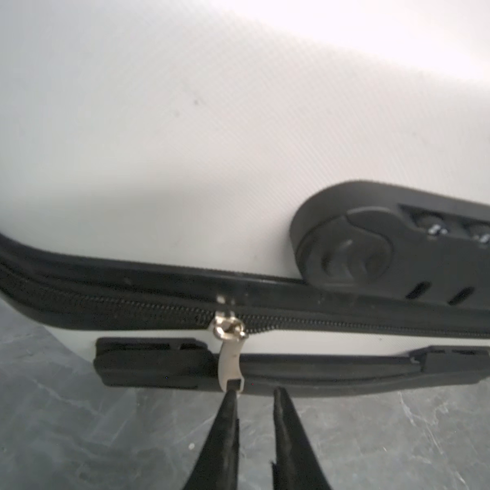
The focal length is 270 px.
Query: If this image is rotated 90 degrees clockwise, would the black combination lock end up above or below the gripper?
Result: below
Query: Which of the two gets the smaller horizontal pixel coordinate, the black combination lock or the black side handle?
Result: the black side handle
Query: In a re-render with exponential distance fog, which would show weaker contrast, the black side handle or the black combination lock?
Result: the black side handle
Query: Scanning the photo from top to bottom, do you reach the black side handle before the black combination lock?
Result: no
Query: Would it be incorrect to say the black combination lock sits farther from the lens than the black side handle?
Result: yes
